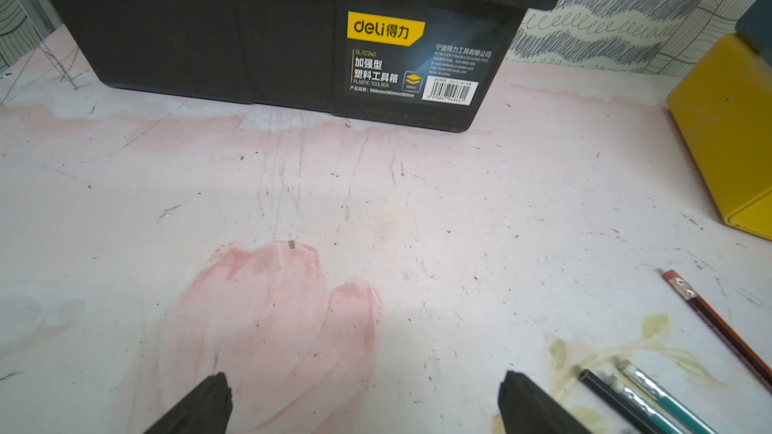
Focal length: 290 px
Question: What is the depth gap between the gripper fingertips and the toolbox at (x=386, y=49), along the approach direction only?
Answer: The toolbox at (x=386, y=49): 0.187 metres.

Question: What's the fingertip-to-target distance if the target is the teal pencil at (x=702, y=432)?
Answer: Close to 0.180 metres.

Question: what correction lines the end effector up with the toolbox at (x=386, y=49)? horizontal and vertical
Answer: I'd say 0.016 metres right and 0.102 metres up.

